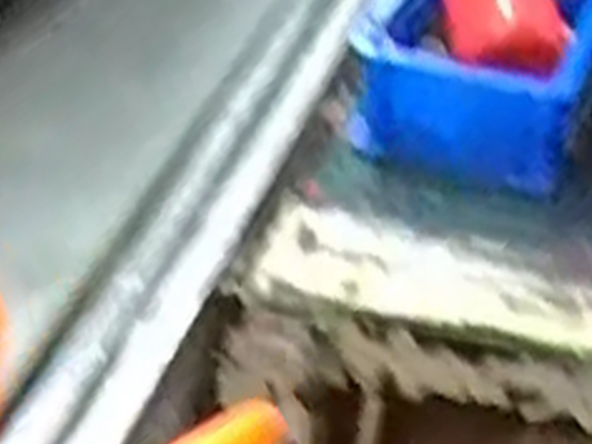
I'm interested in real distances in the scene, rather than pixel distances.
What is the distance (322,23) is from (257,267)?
224 mm

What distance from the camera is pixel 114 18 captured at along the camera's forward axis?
874 millimetres

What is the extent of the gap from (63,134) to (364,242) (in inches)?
8.03

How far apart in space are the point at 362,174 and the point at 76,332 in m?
0.145

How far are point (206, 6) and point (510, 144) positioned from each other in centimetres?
24.1

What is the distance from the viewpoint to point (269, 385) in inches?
25.19

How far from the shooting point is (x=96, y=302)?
659 millimetres

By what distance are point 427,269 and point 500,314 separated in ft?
0.130

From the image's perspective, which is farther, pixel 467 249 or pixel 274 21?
pixel 274 21

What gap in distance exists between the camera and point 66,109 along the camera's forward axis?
81.1cm

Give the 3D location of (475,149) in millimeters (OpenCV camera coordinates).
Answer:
(79, -32, 689)

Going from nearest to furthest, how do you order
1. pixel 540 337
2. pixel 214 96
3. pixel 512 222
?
pixel 540 337 → pixel 512 222 → pixel 214 96

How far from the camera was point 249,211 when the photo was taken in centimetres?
69.4

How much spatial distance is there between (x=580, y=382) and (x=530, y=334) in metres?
0.027

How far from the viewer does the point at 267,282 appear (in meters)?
0.632

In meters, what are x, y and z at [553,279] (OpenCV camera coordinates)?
(0.106, 0.024, 0.641)

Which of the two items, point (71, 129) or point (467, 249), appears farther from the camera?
point (71, 129)

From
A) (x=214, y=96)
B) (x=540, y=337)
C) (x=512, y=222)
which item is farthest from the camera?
(x=214, y=96)

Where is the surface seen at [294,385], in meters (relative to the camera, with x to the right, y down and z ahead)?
(0.000, 0.066, 0.637)

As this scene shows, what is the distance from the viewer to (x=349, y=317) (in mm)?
622

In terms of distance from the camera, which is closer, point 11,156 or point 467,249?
point 467,249

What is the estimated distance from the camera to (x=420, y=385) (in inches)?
24.69

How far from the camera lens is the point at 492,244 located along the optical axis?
666 mm
